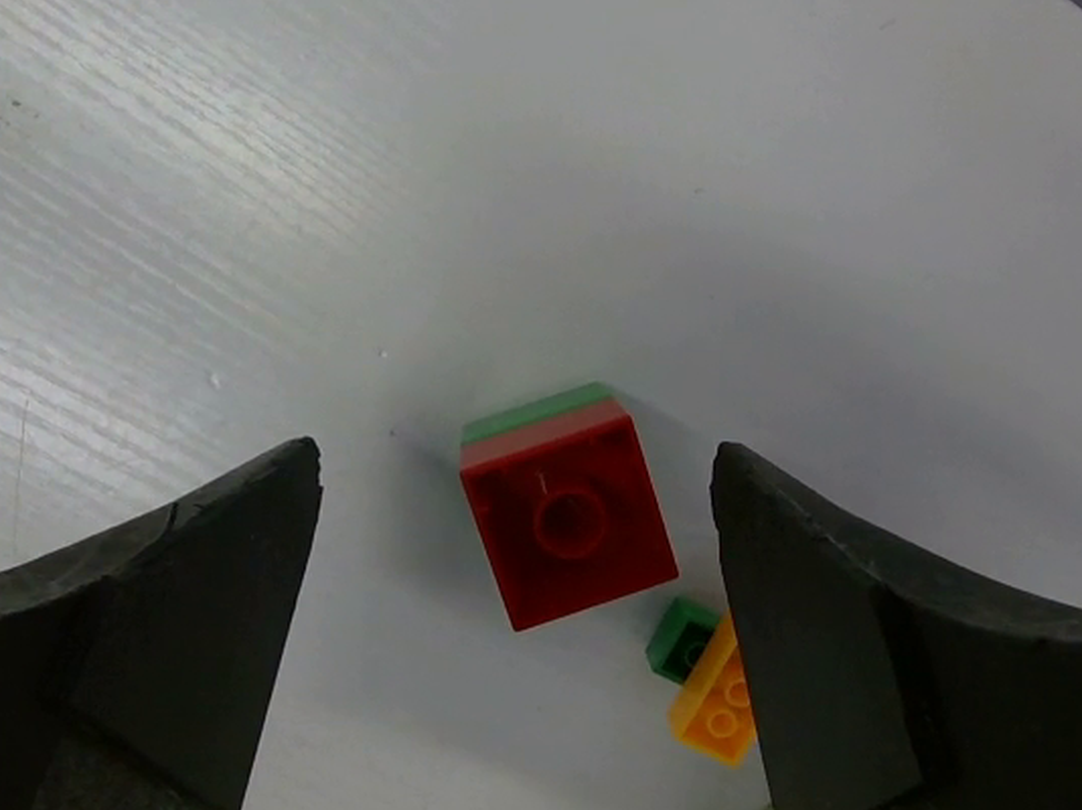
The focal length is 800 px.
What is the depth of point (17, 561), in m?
0.173
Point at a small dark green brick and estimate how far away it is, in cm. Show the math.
Location: (685, 640)
Edges: (662, 674), (698, 604)
Apparent size = √((698 - 662)² + (674 - 604)²) = 79 px
Physical size ≈ 1.8 cm
Depth = focal length × physical size / apparent size = 800 × 1.8 / 79 = 18.2 cm
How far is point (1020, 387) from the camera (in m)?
0.185
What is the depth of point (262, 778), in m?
0.184
